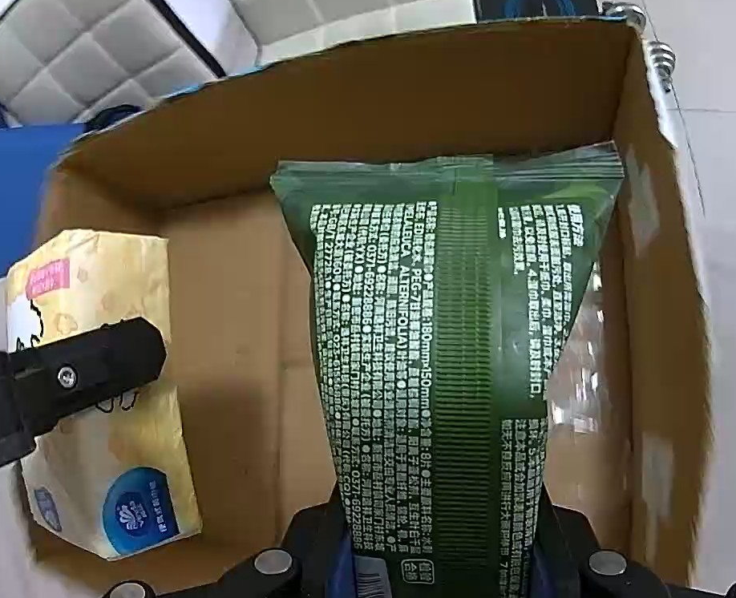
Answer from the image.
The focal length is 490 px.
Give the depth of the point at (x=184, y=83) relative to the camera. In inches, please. 30.4
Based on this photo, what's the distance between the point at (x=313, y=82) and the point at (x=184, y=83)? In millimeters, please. 697
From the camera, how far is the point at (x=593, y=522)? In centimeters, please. 19.5
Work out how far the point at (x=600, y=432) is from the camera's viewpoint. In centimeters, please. 20.5
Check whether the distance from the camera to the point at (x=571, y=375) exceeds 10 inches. no
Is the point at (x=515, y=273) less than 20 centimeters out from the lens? yes
